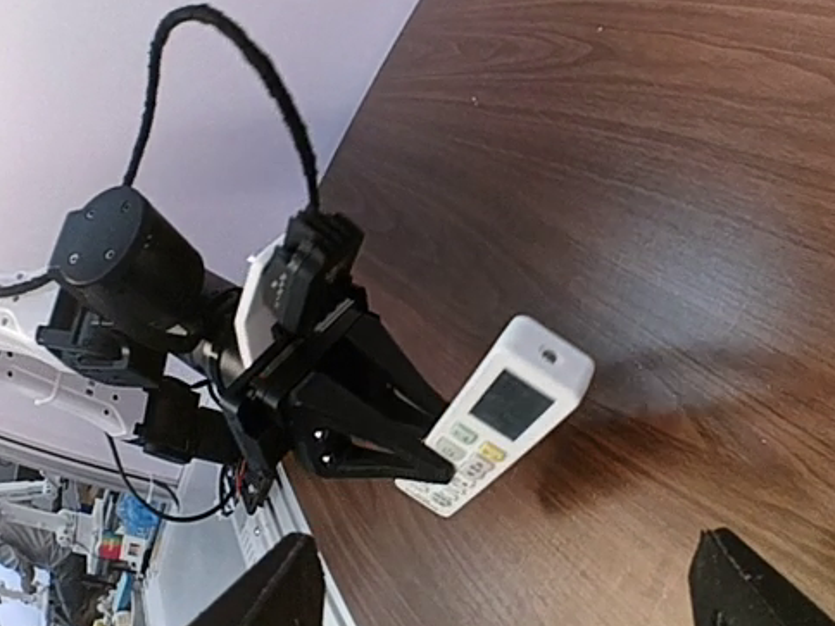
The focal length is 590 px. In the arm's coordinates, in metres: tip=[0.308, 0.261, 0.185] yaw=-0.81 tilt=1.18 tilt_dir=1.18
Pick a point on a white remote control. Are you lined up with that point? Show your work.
White remote control: at (533, 378)
Going straight down, the gripper lands at: (810, 552)
Gap right in the picture ≈ -0.053 m
Gap up in the picture ≈ 0.069 m
Picture right, in the arm's axes = (cos(yaw), sin(yaw)) = (cos(-0.81), sin(-0.81)) = (0.689, -0.724)
Picture up, in the arm's axes = (-sin(yaw), cos(yaw)) = (0.724, 0.689)
Move = gap right × picture right + gap up × picture up = -0.053 × (0.689, -0.724) + 0.069 × (0.724, 0.689) = (0.013, 0.086) m
New position = tip + move = (0.308, 0.261) + (0.013, 0.086) = (0.321, 0.347) m
Length of the move = √(0.013² + 0.086²) = 0.087 m
Lined up (within 0.02 m)? 0.087 ≥ 0.02, so no
